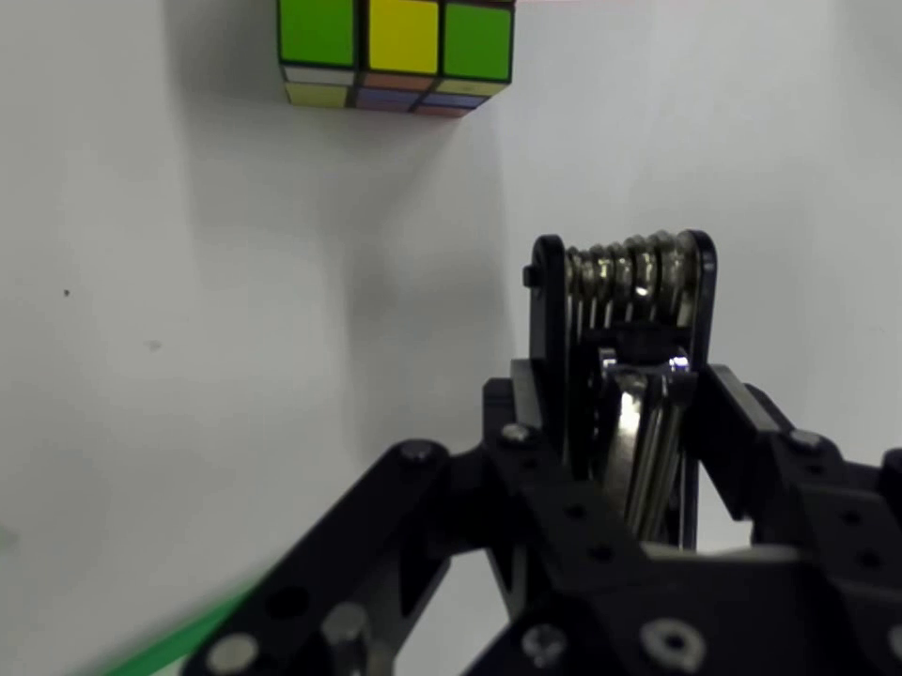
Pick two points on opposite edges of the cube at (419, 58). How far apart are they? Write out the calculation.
True size ≈ 5.2 cm
Endpoints: (280, 58), (511, 58)
Size in pixels = 511 - 280 = 231 px
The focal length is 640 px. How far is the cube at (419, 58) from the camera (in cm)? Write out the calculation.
Distance = focal length · true size / size in pixels = 640 · 5.2 / 231 = 14.4 cm
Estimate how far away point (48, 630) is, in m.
0.201
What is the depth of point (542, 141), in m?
0.210
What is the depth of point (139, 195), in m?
0.186
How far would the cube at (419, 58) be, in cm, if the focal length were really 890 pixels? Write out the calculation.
Distance = focal length · true size / size in pixels = 890 · 5.2 / 231 = 20.0 cm
